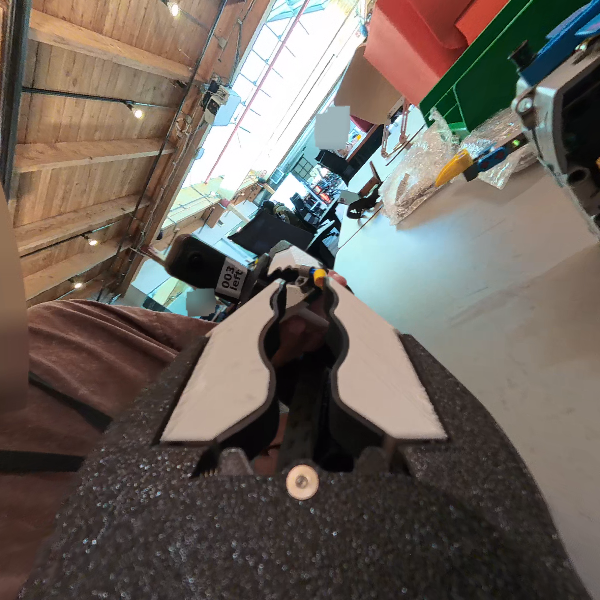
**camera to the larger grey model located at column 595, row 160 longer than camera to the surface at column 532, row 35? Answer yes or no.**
no

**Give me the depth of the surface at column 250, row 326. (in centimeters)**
approx. 9.8 cm

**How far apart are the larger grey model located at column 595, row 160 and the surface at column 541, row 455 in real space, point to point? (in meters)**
approx. 0.131 m

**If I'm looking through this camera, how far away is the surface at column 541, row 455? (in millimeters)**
approx. 122 mm

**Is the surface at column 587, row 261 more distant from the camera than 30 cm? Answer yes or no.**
no

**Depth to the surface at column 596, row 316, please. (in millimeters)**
approx. 143 mm

